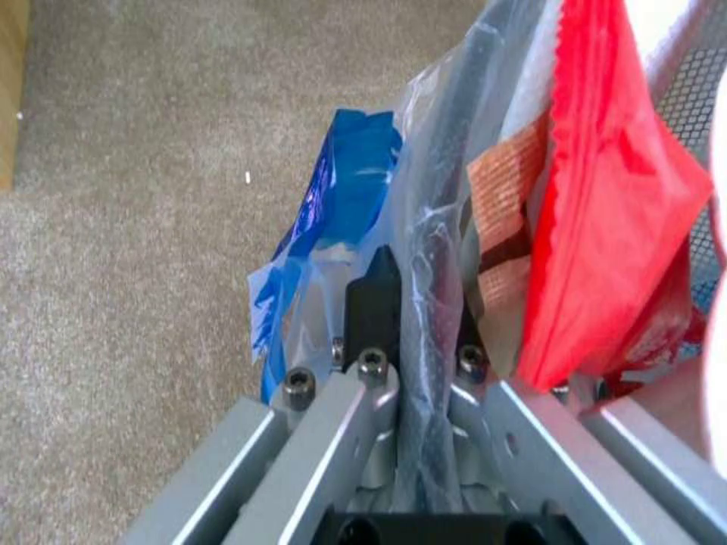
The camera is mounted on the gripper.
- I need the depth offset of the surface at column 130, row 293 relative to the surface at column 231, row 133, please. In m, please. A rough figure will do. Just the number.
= -0.09
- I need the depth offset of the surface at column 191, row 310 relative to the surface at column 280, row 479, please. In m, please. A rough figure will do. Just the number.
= 0.28
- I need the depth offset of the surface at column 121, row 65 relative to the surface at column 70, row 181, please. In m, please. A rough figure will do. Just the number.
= 0.06
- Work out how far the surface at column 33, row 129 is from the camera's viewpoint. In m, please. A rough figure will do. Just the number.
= 0.37
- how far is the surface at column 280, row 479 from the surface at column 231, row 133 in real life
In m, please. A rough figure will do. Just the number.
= 0.41
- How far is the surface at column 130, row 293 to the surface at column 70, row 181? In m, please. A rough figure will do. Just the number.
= 0.11
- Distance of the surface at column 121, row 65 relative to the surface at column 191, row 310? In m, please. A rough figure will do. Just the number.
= 0.25
